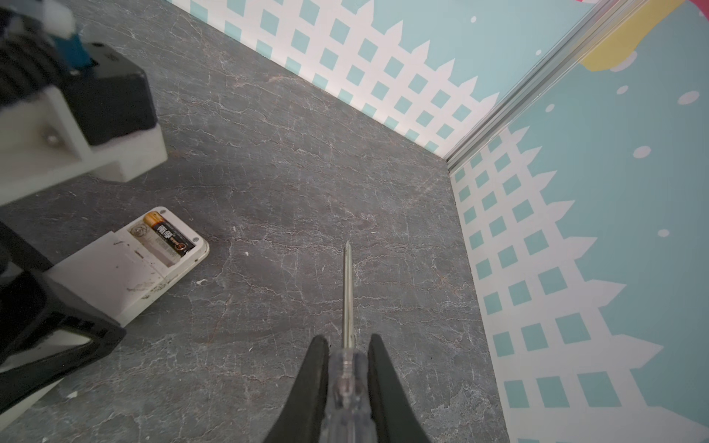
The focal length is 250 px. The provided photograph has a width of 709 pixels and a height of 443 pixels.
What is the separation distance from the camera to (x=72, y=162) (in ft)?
0.317

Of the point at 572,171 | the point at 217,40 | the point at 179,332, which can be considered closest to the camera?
the point at 179,332

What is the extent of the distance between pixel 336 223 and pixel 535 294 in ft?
1.014

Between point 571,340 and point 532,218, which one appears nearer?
point 571,340

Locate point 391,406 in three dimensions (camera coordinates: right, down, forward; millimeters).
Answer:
(10, 42, 58)

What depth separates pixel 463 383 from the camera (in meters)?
0.304

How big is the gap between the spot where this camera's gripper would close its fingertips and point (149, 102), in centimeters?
13.5

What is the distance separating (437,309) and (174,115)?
1.352 ft

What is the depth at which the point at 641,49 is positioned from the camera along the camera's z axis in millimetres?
347

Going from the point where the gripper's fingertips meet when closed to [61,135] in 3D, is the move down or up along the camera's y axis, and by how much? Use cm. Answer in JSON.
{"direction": "up", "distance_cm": 7.7}

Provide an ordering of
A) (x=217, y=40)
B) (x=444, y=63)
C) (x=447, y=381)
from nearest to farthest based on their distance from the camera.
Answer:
(x=447, y=381) < (x=217, y=40) < (x=444, y=63)

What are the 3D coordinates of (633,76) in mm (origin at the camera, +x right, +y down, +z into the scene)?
(397, -175, 345)

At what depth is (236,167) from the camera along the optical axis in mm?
308

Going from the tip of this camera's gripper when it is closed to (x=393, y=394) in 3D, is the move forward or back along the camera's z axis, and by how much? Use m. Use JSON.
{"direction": "back", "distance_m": 0.033}

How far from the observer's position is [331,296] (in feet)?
0.920

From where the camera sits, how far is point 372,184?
0.415 m

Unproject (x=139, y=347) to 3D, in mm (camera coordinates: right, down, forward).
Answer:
(-158, 96, 187)

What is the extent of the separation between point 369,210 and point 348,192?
0.041 meters

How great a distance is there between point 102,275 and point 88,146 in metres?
0.098

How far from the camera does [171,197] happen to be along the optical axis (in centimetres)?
25.4

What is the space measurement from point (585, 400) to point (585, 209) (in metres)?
0.221

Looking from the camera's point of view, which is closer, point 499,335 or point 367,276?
point 367,276

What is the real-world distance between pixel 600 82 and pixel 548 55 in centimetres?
10.7

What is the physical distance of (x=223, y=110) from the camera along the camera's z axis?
13.63 inches

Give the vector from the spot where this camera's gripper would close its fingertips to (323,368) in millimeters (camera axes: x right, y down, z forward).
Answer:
(-6, -7, -21)

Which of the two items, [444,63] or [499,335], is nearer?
[499,335]

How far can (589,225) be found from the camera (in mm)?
333
